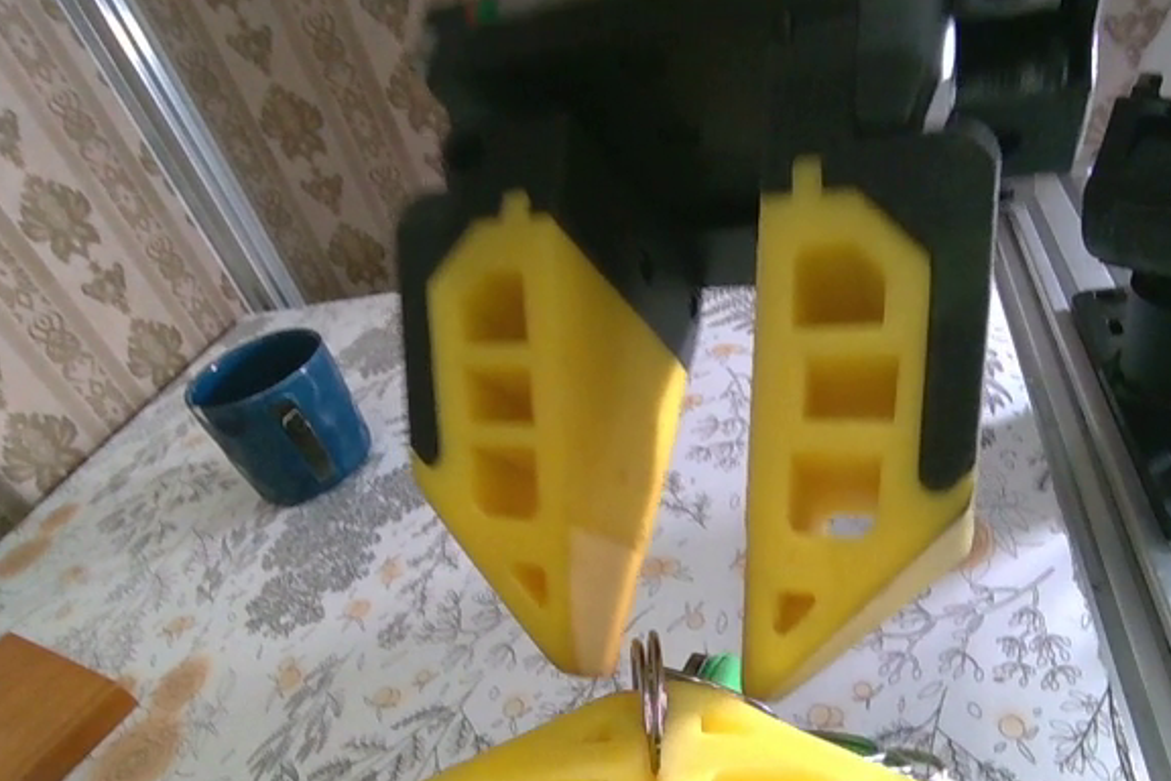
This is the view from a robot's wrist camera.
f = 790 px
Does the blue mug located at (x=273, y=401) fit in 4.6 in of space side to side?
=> Yep.
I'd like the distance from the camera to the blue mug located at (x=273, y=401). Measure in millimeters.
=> The depth is 465 mm.
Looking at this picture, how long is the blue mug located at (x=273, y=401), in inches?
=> It's about 4.5 in long.
